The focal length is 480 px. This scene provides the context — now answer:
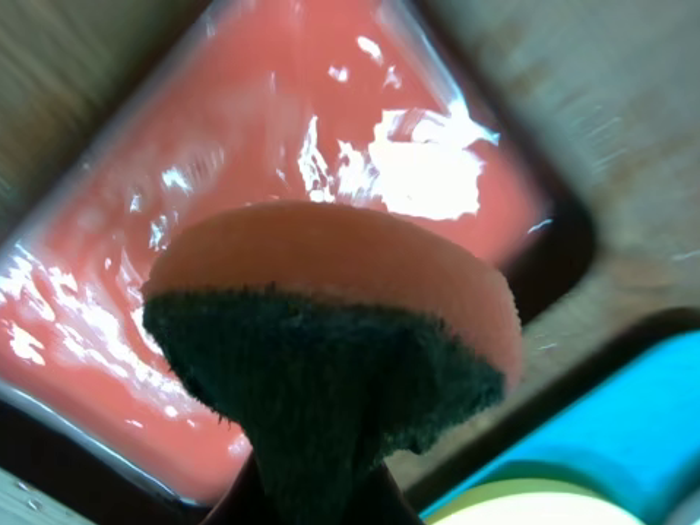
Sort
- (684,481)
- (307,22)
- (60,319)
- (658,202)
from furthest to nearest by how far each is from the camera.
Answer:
(684,481) → (658,202) → (60,319) → (307,22)

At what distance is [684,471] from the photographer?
31.5cm

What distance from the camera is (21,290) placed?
0.679 feet

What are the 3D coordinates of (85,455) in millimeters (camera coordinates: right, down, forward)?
(-140, 102, 239)

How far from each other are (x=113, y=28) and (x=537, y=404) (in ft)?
0.943

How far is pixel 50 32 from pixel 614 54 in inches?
9.40

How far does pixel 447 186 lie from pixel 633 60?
98 millimetres

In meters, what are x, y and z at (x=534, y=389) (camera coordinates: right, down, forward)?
(0.105, 0.073, 0.279)

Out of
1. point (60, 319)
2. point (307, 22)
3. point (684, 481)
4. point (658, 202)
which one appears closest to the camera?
point (307, 22)

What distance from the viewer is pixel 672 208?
249mm

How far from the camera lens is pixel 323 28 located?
0.186 metres

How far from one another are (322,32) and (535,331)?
0.186m

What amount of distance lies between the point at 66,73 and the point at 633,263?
0.932ft

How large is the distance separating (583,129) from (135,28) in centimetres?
20.1

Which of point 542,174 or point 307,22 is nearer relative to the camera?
point 307,22

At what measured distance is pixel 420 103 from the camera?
0.203 m

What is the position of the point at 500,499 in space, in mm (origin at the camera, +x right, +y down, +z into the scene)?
(88, 139, 284)

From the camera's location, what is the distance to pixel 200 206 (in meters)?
0.207

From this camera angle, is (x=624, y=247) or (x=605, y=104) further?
(x=624, y=247)

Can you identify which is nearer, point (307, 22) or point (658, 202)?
point (307, 22)

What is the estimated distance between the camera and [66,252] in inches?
8.04

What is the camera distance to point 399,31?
19.0cm

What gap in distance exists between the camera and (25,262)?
20.2 cm
